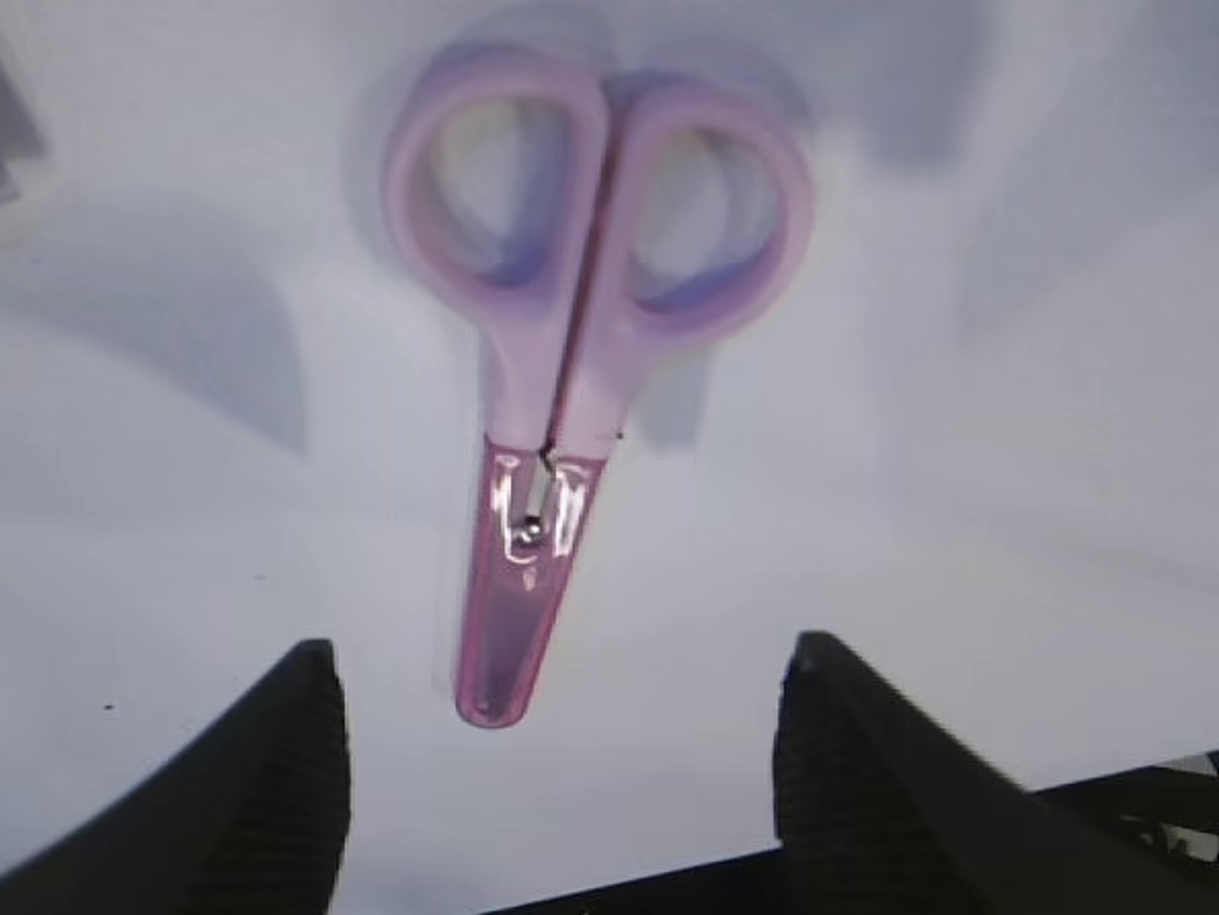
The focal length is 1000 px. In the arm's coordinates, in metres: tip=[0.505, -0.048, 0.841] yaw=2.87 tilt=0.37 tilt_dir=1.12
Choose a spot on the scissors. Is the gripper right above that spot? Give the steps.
Scissors: pixel (573, 339)
Spot straight below the gripper: (570, 449)
Offset right in the picture ≈ 0.000 m
Offset up in the picture ≈ 0.016 m
Picture right, in the arm's axes = (cos(yaw), sin(yaw)) = (cos(2.87), sin(2.87)) = (-0.963, 0.268)
Picture up, in the arm's axes = (-sin(yaw), cos(yaw)) = (-0.268, -0.963)
Move = offset right × picture right + offset up × picture up = 0.000 × (-0.963, 0.268) + 0.016 × (-0.268, -0.963) = (-0.004, -0.015) m
New position = tip + move = (0.505, -0.048) + (-0.004, -0.015) = (0.501, -0.063) m
Distance to move = √((-0.004)² + (-0.015)²) = 0.016 m
Lined up (within 0.02 m)? 0.016 < 0.02, so yes
